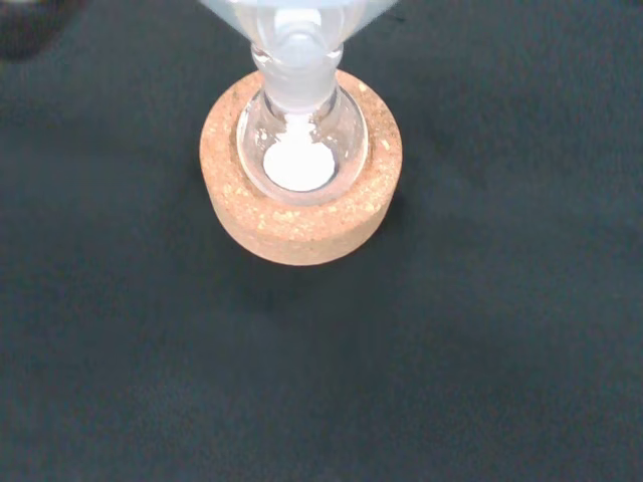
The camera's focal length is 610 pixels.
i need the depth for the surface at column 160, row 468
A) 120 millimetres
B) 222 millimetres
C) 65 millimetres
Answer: B)
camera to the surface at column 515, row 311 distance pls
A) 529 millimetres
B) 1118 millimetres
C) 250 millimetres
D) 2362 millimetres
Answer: C)
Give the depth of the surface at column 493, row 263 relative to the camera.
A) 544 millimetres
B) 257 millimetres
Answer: B)
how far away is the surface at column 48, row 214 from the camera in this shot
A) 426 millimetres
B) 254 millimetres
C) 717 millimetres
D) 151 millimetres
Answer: B)
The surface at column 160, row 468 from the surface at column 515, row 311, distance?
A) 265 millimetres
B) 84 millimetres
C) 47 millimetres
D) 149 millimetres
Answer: D)
